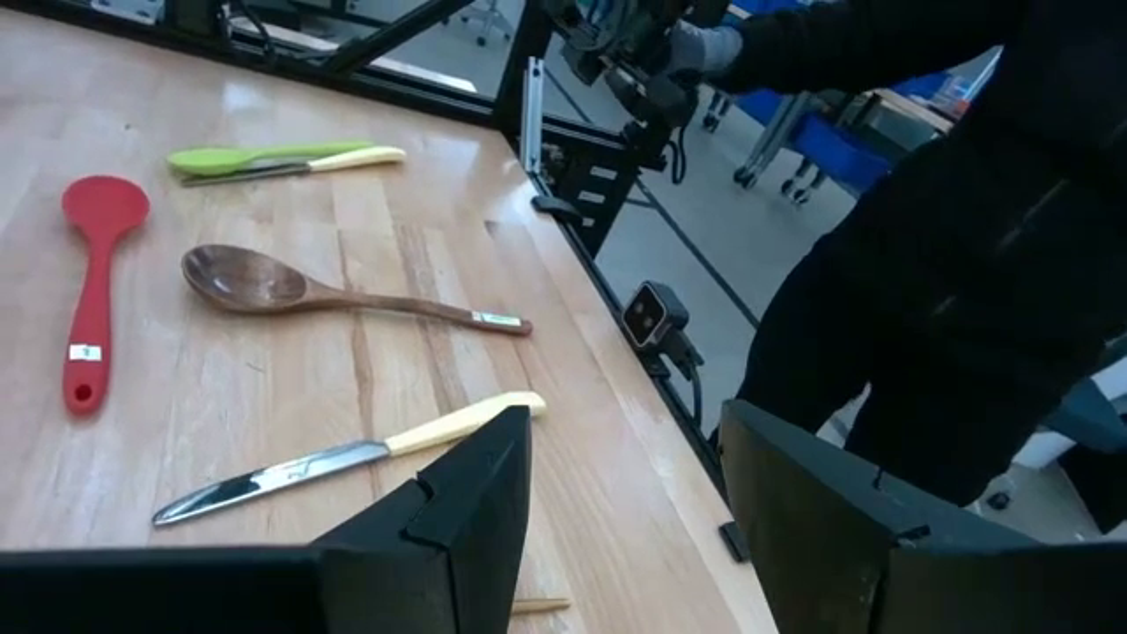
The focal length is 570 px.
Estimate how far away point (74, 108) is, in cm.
44.8
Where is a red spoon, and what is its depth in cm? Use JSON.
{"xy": [92, 280], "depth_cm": 31.5}
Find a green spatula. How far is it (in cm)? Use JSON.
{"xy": [219, 161], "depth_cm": 44.0}
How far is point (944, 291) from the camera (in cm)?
60.4
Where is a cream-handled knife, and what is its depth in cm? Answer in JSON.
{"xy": [346, 460], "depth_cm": 29.8}
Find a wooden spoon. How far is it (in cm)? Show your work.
Pixel: (326, 294)
Endpoints: (182, 270), (531, 329)
Apparent span = √((531 - 182)² + (329 - 270)²) = 354 px
Physical span ≈ 22.9 cm
Depth = focal length × physical span / apparent span = 570 × 22.9 / 354 = 36.9 cm
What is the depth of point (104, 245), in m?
0.34
